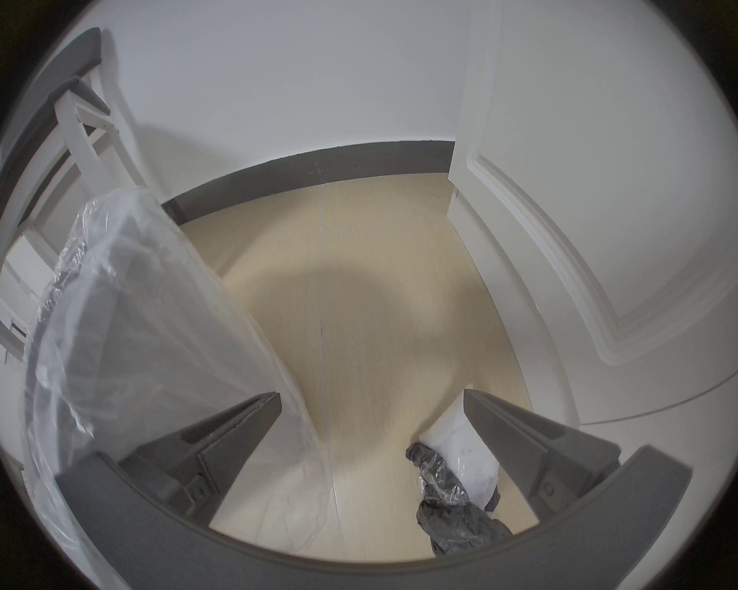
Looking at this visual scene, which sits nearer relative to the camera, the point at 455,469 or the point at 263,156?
the point at 455,469

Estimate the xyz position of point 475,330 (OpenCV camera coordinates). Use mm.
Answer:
(151, 50, 260)

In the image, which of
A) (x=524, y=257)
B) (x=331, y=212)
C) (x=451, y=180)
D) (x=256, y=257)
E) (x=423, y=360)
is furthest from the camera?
(x=331, y=212)

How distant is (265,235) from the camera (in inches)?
15.50

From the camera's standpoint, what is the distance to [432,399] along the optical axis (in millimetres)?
218

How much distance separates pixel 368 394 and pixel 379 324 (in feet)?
0.31

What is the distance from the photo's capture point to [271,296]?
309 millimetres

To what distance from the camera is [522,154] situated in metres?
0.14

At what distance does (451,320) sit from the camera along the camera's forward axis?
271 millimetres

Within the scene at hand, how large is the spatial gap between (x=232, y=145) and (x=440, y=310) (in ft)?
1.92

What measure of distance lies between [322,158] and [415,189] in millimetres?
246

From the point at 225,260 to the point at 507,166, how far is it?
0.51 metres

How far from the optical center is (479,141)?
0.665 feet

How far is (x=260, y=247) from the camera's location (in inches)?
14.69

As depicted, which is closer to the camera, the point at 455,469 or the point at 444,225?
the point at 455,469

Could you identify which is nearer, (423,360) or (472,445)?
(472,445)

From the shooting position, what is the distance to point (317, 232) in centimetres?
38.3

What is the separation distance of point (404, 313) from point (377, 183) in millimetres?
369

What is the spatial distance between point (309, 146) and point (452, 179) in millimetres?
344

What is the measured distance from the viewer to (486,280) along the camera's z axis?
0.29 metres

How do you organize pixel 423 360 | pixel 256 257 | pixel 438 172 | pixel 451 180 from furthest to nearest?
pixel 438 172 → pixel 256 257 → pixel 451 180 → pixel 423 360

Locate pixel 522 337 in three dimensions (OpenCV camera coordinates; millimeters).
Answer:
(197, 54, 213)

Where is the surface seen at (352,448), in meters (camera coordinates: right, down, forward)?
(-0.019, 0.176, 0.195)
